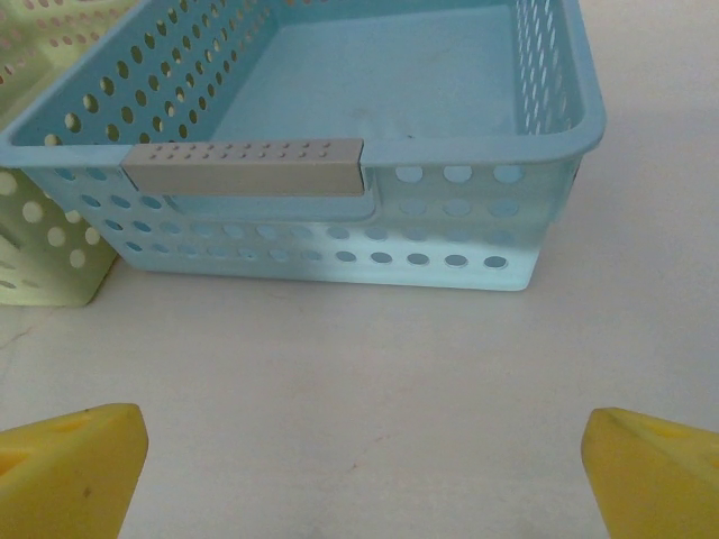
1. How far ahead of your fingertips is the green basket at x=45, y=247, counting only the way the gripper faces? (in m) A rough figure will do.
0.11 m
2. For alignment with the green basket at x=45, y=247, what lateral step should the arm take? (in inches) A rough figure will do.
left 5 in
